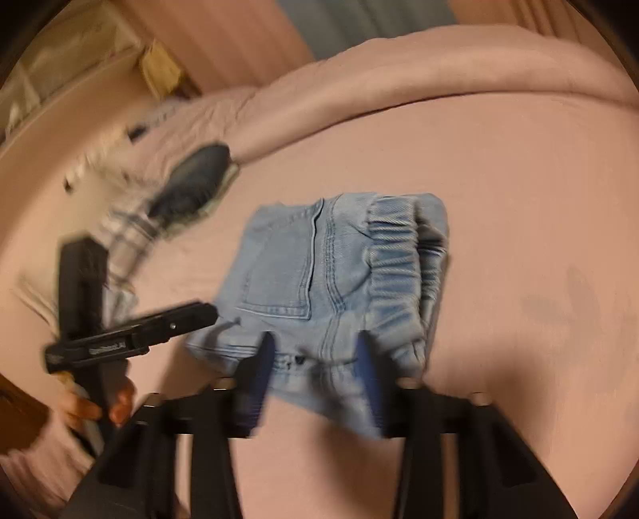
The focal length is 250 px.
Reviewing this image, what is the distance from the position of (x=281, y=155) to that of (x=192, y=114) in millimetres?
701

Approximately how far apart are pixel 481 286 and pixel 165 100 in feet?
5.535

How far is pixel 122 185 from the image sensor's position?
31.87 inches

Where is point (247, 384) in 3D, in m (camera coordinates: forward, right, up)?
(0.083, -0.026, -0.041)

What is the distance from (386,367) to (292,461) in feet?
0.349

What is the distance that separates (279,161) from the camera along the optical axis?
1.613 ft

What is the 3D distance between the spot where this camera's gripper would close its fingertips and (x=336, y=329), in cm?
3.7

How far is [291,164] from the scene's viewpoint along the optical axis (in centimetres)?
45.3

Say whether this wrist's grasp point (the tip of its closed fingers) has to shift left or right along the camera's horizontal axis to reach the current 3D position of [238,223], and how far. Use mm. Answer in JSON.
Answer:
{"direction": "left", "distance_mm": 141}

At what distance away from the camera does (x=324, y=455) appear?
12.5 centimetres

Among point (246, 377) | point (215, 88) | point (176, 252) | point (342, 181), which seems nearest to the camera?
point (246, 377)

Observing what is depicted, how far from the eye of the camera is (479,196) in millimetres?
185

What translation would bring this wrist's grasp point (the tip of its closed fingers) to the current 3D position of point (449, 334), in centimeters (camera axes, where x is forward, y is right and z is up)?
(1.6, 8.7, -0.6)

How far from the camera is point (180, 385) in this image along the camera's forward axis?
263 millimetres

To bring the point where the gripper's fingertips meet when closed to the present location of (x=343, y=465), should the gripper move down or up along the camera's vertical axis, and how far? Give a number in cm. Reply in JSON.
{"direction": "down", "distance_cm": 8.1}

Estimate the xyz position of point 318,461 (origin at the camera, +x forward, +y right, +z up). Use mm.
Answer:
(124, 1, -120)

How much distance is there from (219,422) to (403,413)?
0.060 meters

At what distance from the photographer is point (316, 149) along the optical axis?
0.439 metres

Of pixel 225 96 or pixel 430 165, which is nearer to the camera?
pixel 430 165

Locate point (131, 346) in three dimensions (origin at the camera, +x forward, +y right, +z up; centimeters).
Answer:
(16.2, -15.7, -6.4)

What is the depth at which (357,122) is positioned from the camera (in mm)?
419

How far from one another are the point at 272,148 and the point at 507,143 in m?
0.485

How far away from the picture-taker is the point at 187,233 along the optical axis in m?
0.536

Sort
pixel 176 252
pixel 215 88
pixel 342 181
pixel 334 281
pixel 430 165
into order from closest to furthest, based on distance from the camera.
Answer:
pixel 334 281, pixel 430 165, pixel 342 181, pixel 176 252, pixel 215 88

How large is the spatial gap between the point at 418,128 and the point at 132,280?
79.7cm

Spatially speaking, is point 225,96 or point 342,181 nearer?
point 342,181

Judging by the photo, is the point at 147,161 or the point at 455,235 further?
the point at 147,161
